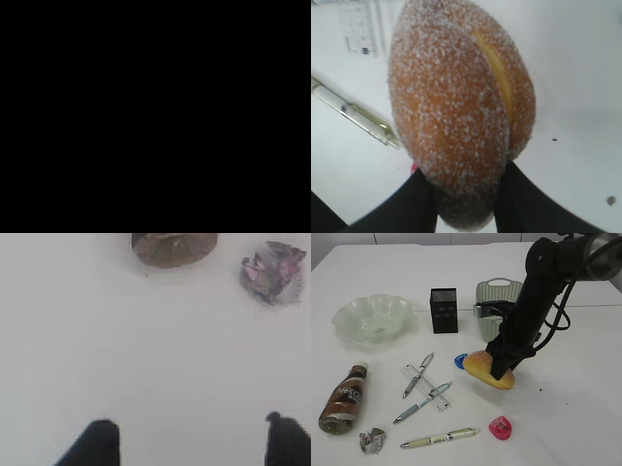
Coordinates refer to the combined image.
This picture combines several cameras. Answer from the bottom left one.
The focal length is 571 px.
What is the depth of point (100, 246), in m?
0.391
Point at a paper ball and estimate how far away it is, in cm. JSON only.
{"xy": [275, 272], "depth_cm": 37.8}
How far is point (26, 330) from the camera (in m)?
0.366
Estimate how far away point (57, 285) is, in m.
0.378
